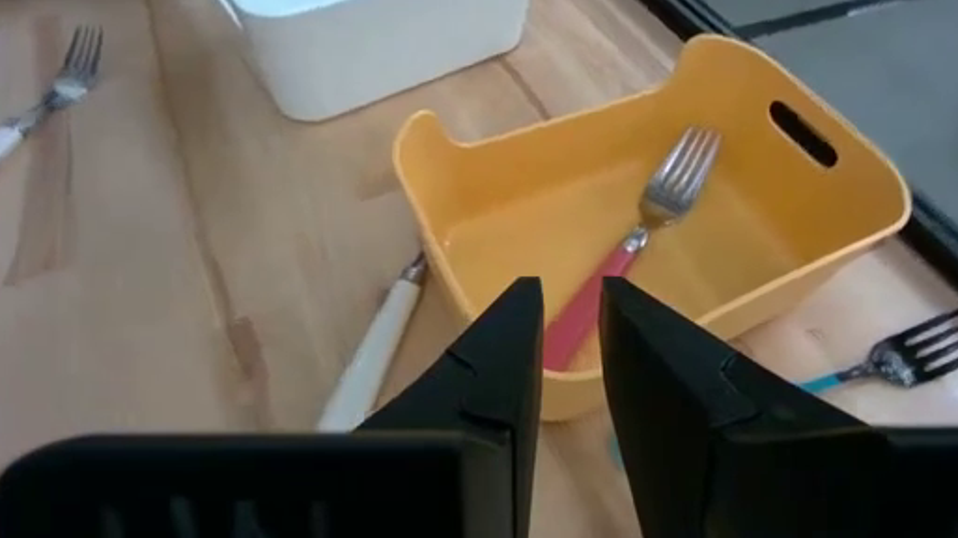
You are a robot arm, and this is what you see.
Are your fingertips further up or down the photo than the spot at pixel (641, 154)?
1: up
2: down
2: down

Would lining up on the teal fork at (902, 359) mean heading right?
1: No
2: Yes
2: Yes

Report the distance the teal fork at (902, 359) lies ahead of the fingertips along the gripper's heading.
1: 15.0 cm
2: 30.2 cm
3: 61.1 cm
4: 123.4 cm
1: 15.0 cm

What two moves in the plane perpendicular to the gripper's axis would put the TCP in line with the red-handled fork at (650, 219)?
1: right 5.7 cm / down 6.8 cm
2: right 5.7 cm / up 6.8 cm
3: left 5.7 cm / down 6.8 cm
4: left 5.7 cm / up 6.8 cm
1: right 5.7 cm / down 6.8 cm

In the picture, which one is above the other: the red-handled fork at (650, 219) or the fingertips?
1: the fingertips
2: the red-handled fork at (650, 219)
2: the red-handled fork at (650, 219)

